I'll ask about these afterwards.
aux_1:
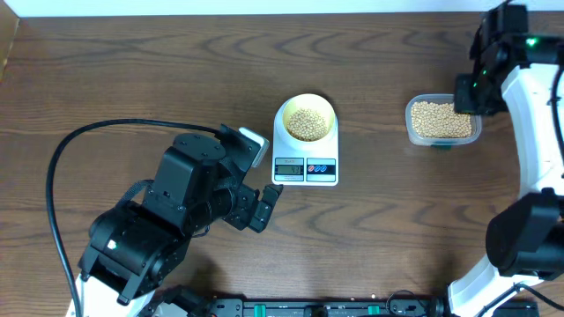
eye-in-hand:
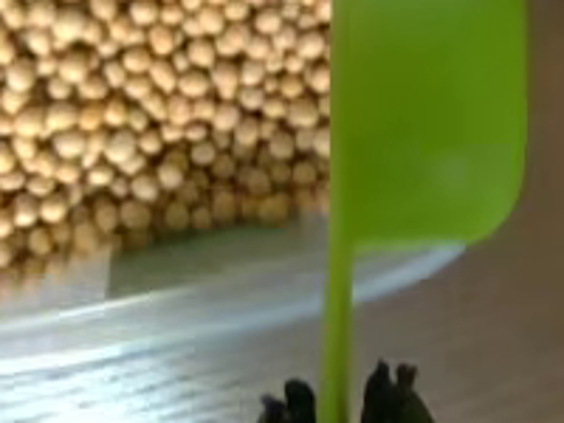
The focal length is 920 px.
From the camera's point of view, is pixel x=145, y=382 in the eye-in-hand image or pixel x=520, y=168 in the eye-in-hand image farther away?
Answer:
pixel x=145, y=382 in the eye-in-hand image
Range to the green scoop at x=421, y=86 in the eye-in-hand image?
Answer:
0.105 m
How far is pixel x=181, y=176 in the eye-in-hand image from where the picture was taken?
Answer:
0.220 m
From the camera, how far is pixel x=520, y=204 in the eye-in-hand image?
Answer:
0.279 m
